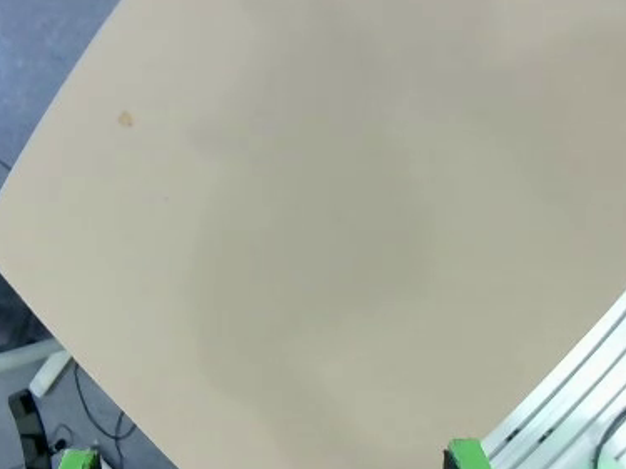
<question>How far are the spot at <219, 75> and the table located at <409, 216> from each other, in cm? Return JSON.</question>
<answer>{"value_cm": 24.1}</answer>
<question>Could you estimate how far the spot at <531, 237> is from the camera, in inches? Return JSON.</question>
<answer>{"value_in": 20.8}</answer>
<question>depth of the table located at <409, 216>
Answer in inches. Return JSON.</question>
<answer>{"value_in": 22.0}</answer>
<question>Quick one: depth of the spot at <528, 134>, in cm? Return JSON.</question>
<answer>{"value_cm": 52.8}</answer>
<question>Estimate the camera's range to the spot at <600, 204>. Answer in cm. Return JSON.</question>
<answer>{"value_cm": 51.2}</answer>
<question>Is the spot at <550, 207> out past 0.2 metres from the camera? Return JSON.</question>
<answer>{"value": true}</answer>
